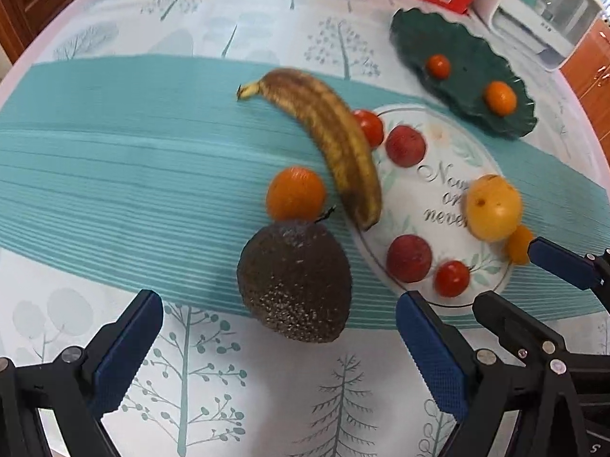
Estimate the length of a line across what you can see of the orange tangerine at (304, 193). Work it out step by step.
Actual size ≈ 3.8 cm
Edges: (266, 193), (326, 193)
Size in pixels = 326 - 266 = 60 px
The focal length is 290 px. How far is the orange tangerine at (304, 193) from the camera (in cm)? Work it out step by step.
Depth = focal length × actual size / size in pixels = 290 × 3.8 / 60 = 18.4 cm
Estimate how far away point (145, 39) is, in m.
0.271
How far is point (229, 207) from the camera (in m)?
0.203
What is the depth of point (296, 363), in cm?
16.8
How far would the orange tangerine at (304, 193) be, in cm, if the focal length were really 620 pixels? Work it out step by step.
Depth = focal length × actual size / size in pixels = 620 × 3.8 / 60 = 39.3 cm
